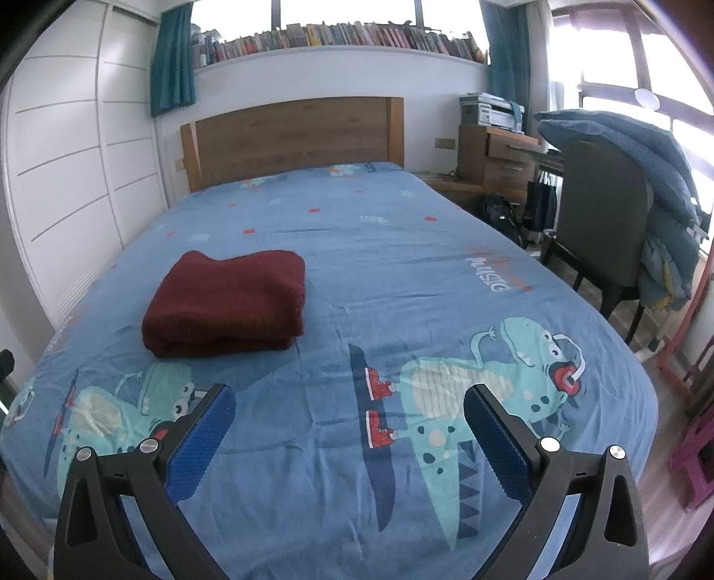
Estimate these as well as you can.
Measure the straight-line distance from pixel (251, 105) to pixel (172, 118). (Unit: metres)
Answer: approximately 0.624 m
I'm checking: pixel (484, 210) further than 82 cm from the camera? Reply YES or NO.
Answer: YES
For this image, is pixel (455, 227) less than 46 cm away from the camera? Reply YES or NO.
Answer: NO
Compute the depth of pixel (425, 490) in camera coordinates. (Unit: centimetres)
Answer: approximately 21.7 cm
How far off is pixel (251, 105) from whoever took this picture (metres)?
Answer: approximately 1.417 m
